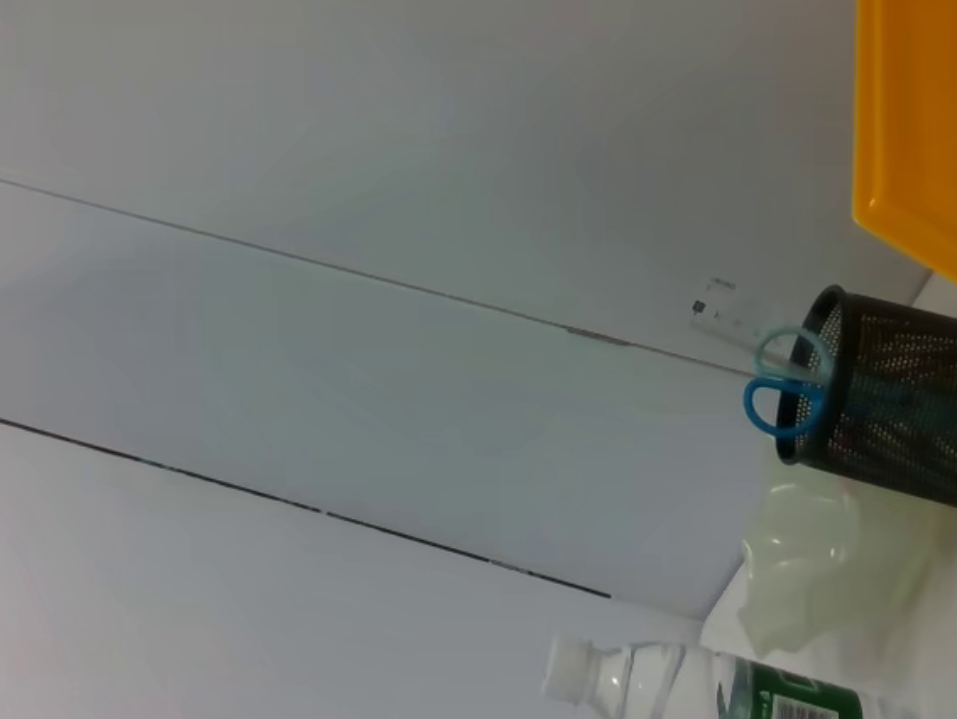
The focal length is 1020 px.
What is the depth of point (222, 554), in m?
1.07
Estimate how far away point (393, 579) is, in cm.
106.6
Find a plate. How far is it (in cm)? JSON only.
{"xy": [798, 550], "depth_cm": 66.8}
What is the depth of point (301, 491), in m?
1.09
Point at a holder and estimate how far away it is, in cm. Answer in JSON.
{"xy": [874, 398], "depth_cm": 42.2}
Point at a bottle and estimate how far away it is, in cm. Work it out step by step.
Position in the image: (689, 696)
Opposite edges: (545, 681), (864, 694)
Size in the image = √((864 − 545)² + (694 − 681)²) = 319 px
Real size ≈ 15.5 cm
Distance = focal length × real size ÷ size in the image = 1020 × 15.5 ÷ 319 = 49.6 cm
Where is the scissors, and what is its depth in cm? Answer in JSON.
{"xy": [782, 391], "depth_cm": 48.7}
